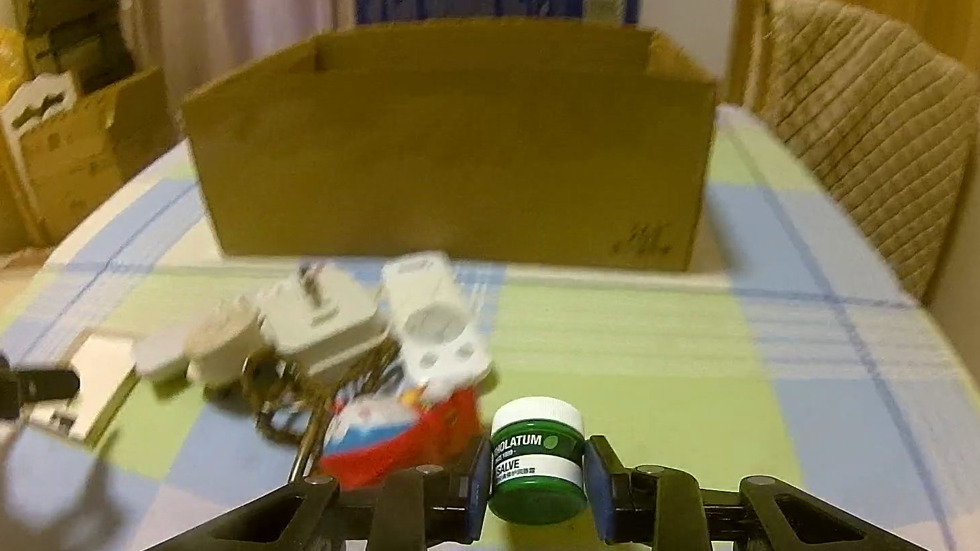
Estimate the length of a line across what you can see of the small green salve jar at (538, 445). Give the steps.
Real size ≈ 3.6 cm
Opposite edges: (538, 396), (538, 526)
Apparent size = 526 − 396 = 130 px
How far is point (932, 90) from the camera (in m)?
0.53
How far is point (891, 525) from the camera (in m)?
0.17
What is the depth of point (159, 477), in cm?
18.6
